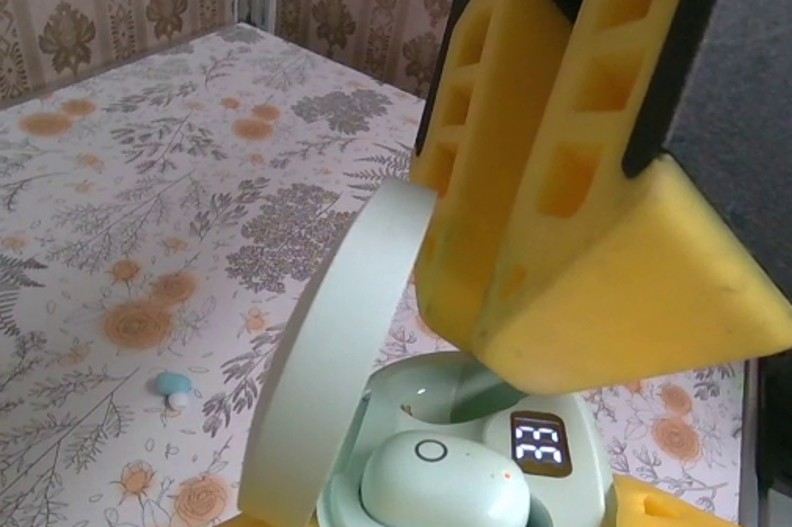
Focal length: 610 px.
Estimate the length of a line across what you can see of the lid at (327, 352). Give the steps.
Physical span ~ 4.4 cm
Edge pixels: (260, 518), (398, 180)
Span in pixels = sqrt((398 - 260)**2 + (518 - 180)**2) = 365 px
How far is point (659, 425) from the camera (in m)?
0.471
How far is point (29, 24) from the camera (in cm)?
58.2
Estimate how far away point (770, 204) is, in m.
0.068
